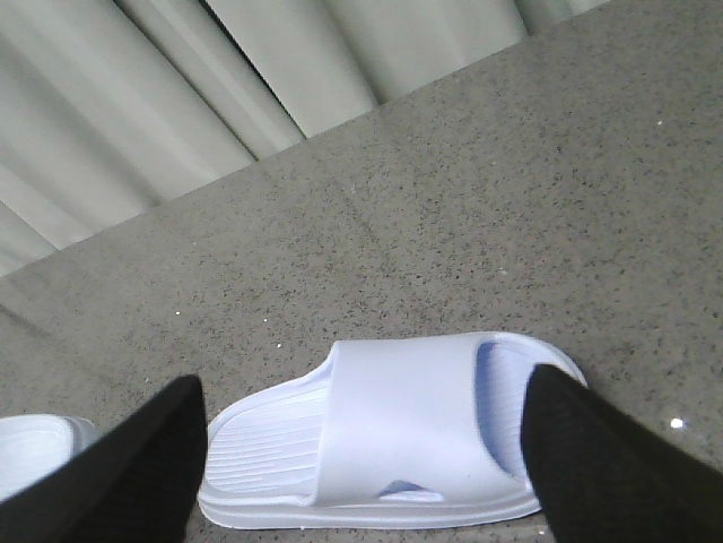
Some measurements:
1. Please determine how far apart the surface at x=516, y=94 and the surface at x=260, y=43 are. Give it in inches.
10.6 inches
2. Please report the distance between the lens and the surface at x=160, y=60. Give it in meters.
0.612 meters
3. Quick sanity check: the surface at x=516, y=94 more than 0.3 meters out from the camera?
yes
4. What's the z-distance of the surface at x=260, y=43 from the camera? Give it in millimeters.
574 millimeters
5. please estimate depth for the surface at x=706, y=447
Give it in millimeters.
236 millimeters
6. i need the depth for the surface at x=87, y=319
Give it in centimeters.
62.5 centimeters
